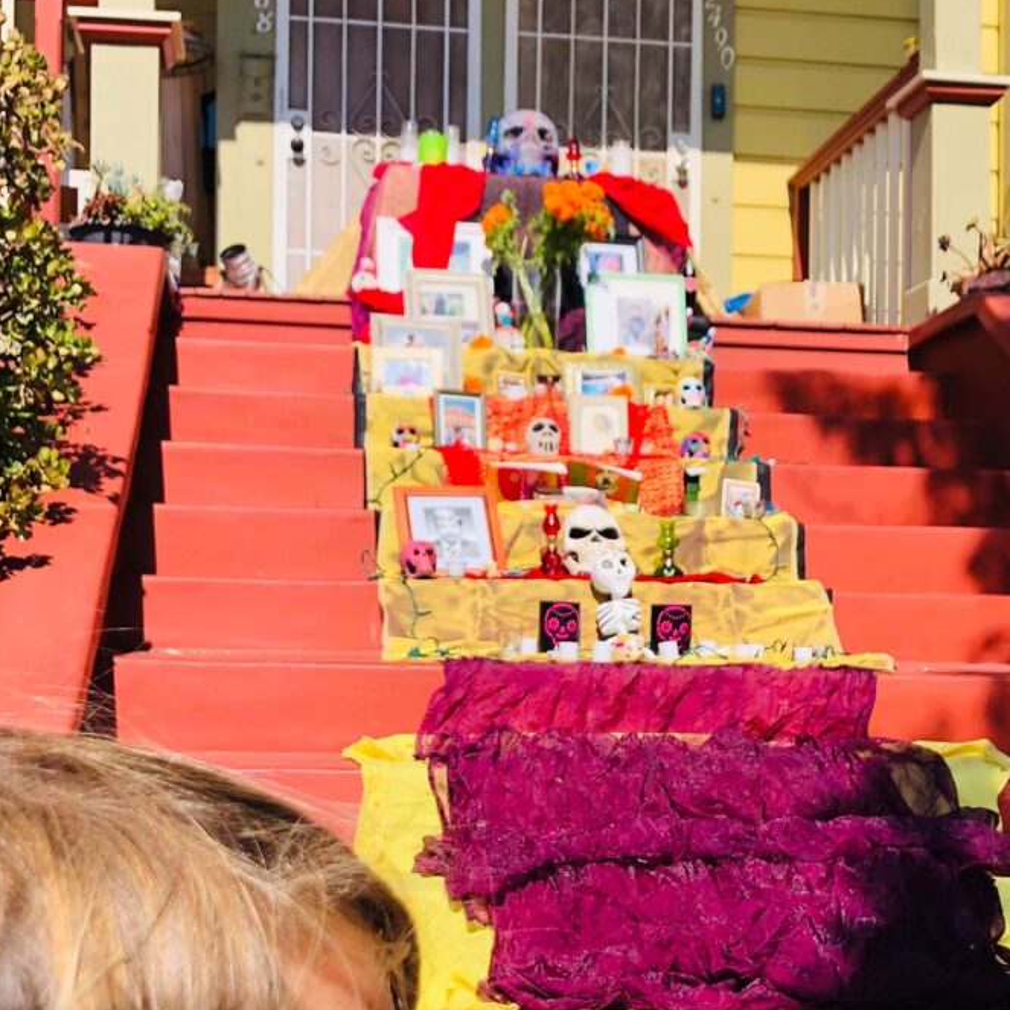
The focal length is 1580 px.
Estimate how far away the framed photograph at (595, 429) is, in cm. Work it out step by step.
Opposite edges: (599, 395), (599, 457)
Actual size ≈ 23.6 cm
Apparent size = 457 - 395 = 62 px
Distance = focal length · actual size / apparent size = 1580 · 23.6 / 62 = 601.4 cm
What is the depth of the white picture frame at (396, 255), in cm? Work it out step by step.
Opposite edges: (391, 217), (395, 293)
Actual size ≈ 33.2 cm
Apparent size = √((395 - 391)² + (293 - 217)²) = 76 px
Distance = focal length · actual size / apparent size = 1580 · 33.2 / 76 = 690.2 cm
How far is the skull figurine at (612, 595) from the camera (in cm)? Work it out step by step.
Opposite edges: (610, 549), (621, 641)
Actual size ≈ 27.8 cm
Apparent size = √((621 - 610)² + (641 - 549)²) = 93 px
Distance = focal length · actual size / apparent size = 1580 · 27.8 / 93 = 472.3 cm
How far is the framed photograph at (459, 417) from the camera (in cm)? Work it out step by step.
Opposite edges: (464, 393), (464, 448)
Actual size ≈ 20.2 cm
Apparent size = 448 - 393 = 55 px
Distance = focal length · actual size / apparent size = 1580 · 20.2 / 55 = 580.3 cm
